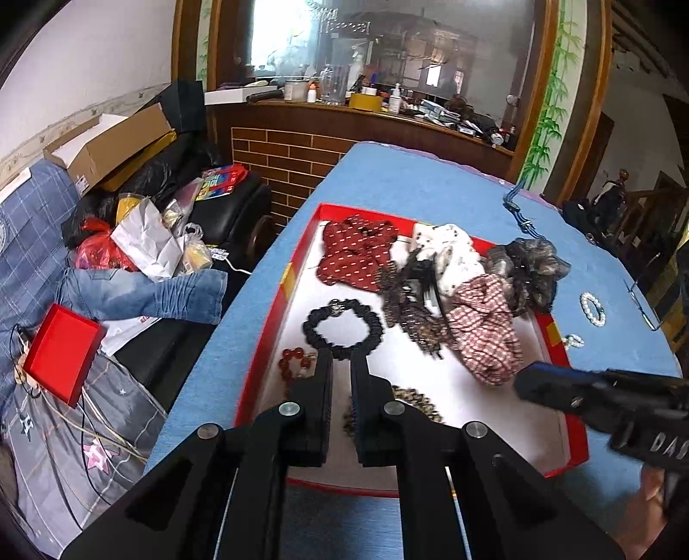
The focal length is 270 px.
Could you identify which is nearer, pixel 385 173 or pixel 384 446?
pixel 384 446

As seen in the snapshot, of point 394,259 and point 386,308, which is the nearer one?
point 386,308

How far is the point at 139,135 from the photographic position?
0.54 metres

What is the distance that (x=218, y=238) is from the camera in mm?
791

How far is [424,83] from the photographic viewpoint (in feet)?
2.38

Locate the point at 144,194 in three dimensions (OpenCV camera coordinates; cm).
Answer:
(-59.6, -28.3, 59.7)

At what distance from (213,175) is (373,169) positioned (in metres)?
0.69

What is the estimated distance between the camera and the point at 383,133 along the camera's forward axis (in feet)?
2.45

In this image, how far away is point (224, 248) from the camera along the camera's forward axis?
31.56 inches

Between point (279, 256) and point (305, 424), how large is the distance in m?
0.22

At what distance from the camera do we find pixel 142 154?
1.920 ft

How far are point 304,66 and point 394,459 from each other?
4.039ft

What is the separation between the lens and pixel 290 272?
0.21 m

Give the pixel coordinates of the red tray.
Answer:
[568, 435]

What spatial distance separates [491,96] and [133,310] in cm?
135.6

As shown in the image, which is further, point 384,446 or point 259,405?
point 259,405

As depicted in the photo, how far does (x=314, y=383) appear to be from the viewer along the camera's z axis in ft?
0.32

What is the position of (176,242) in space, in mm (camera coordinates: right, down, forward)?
(-483, -134, 656)
